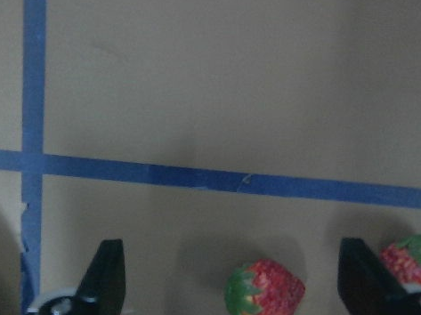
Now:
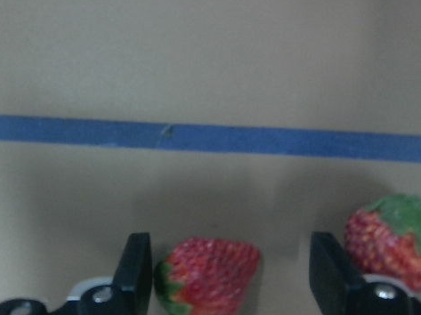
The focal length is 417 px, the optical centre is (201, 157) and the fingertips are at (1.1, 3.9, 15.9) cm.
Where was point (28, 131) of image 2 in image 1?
[135, 174]
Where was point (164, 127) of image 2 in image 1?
[245, 176]
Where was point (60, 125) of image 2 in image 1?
[163, 171]
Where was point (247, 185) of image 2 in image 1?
[306, 221]
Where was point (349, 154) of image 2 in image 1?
[383, 202]
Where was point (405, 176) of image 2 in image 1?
out of view
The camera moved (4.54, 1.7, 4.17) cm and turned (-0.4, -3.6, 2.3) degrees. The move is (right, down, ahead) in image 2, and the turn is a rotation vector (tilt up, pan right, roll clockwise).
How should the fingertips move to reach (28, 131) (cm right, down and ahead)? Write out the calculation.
Match in image 1: (135, 174)
Lens distortion: small
Without the rotation = (135, 174) rotated by (0.4, 3.6, -2.3) degrees = (162, 173)
Parallax in x = 162 - 28 = 134 px
Pixels from centre = 162 - 201 = -39 px
Depth = (focal length × move right - pixels from centre × move ahead) / parallax = (417 × 4.54 - (-39) × 4.17) / 134 = (1893.18 - (-162.63)) / 134 = 2055.81 / 134 = 15.3 cm
Right of the camera = (x - centre x) × depth / focal length = (28 - 201) × 15.3 / 417 = -6.3 cm
Down from the camera = (y - centre y) × depth / focal length = (131 - 157) × 15.3 / 417 = -1.0 cm
Offset = (right, down, depth) - fingertips = (-6.3, -1.0, 15.3) - (1.1, 3.9, 15.9) = (-7.4, -4.9, -0.6) cm
Between the fingers? no
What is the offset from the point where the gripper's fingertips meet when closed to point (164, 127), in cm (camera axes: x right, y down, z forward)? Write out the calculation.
Match in image 1: (245, 176)
Lens distortion: small
Without the rotation = (245, 176) rotated by (0.4, 3.6, -2.3) degrees = (272, 171)
Parallax in x = 272 - 164 = 108 px
Pixels from centre = 272 - 201 = 71 px
Depth = (focal length × move right - pixels from centre × move ahead) / parallax = (417 × 4.54 - 71 × 4.17) / 108 = (1893.18 - 296.07) / 108 = 1597.11 / 108 = 14.8 cm
Right of the camera = (x - centre x) × depth / focal length = (164 - 201) × 14.8 / 417 = -1.3 cm
Down from the camera = (y - centre y) × depth / focal length = (127 - 157) × 14.8 / 417 = -1.1 cm
Offset = (right, down, depth) - fingertips = (-1.3, -1.1, 14.8) - (1.1, 3.9, 15.9) = (-2.4, -5.0, -1.1) cm
Between the fingers? no
